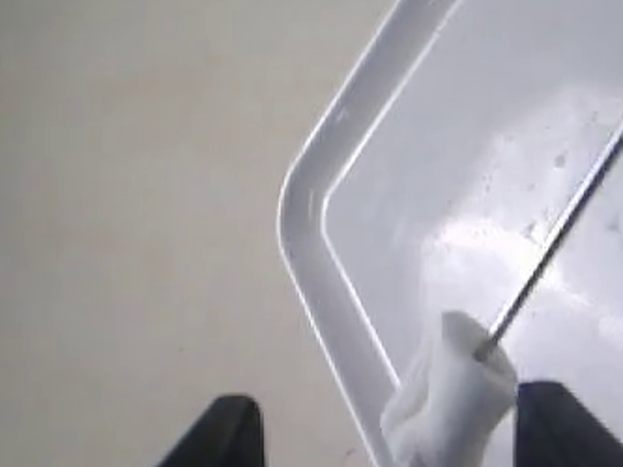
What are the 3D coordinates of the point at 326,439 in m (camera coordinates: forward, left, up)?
(0.331, -0.006, -0.074)

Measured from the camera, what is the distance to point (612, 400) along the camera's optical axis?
9.02 inches

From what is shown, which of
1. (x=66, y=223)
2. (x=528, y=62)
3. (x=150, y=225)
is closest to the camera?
(x=528, y=62)

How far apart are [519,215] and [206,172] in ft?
0.652

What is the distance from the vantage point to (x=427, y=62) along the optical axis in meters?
0.298

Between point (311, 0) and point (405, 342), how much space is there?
0.488ft

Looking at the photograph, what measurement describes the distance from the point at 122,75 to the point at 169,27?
0.057 meters

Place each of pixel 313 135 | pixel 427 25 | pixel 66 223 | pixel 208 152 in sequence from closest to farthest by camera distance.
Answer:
pixel 427 25 < pixel 313 135 < pixel 208 152 < pixel 66 223

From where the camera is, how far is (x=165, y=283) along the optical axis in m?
0.448

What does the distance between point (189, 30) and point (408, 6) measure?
179mm

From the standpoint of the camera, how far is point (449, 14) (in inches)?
11.45

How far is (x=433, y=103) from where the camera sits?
29.4 centimetres

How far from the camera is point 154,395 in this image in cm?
44.7

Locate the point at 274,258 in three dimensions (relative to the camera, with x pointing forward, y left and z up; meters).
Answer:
(0.370, 0.015, -0.010)

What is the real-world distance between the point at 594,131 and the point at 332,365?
0.122m

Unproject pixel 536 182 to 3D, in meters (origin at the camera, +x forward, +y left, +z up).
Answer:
(0.255, -0.063, 0.014)

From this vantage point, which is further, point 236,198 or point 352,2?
point 236,198

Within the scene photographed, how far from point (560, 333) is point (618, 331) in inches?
0.72

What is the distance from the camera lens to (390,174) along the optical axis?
1.011ft

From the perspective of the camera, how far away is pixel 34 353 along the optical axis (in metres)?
0.586

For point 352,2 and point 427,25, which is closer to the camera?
point 427,25

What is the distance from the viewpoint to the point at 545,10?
258 mm

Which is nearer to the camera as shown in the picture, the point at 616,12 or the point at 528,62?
the point at 616,12
